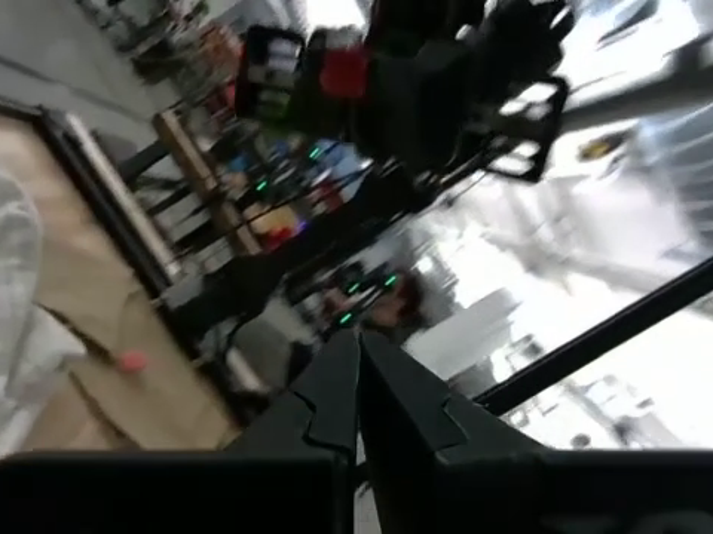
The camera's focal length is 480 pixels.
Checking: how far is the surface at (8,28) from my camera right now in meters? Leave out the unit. 3.11
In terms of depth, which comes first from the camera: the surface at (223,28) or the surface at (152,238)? surface at (152,238)
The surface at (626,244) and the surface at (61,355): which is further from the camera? surface at (626,244)
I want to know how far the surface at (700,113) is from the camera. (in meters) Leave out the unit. 2.15
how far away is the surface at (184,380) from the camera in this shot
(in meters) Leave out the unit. 0.65
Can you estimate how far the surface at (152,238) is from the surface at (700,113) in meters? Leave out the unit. 2.33
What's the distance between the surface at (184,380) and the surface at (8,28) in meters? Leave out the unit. 3.72
